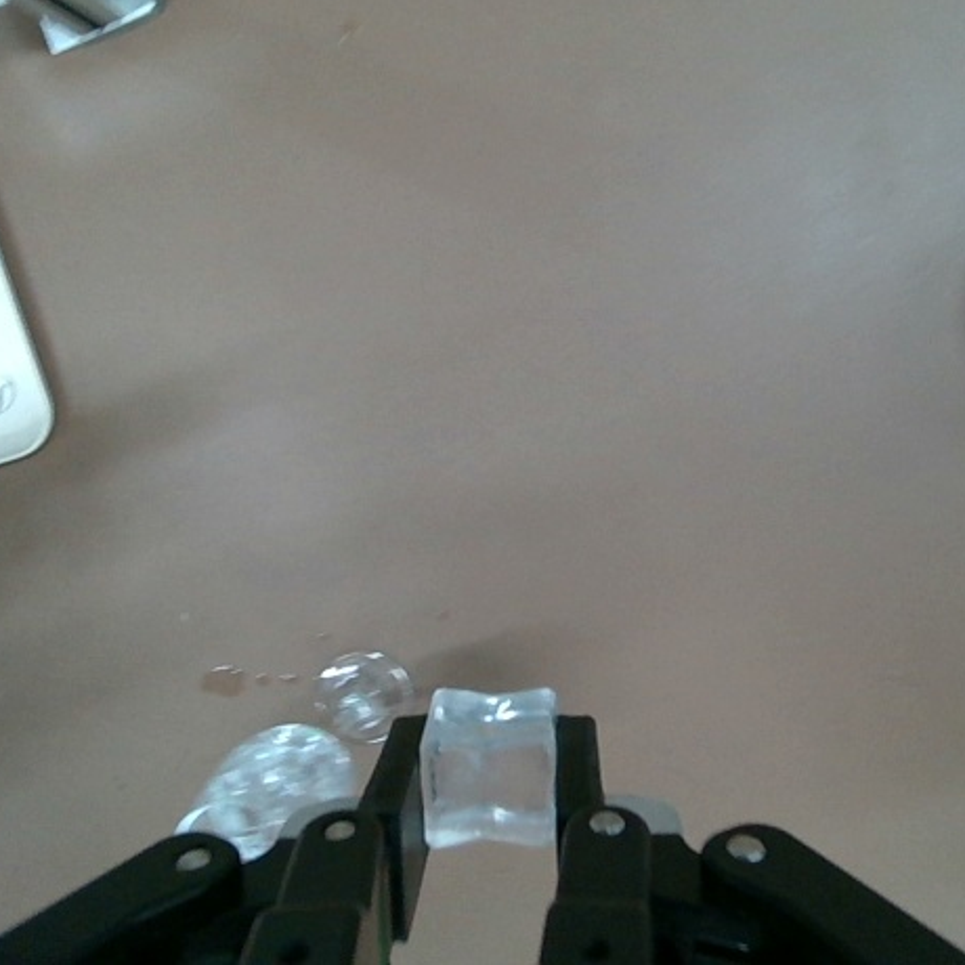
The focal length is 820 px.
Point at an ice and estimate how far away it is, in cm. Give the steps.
Position in the image: (487, 745)
Edges: (487, 695), (487, 840)
Size in the image = 840 − 695 = 145 px
Real size ≈ 2.6 cm
Depth = focal length × real size ÷ size in the image = 820 × 2.6 ÷ 145 = 14.7 cm
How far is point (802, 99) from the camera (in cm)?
50.7
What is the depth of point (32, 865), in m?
0.652
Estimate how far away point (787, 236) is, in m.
0.519
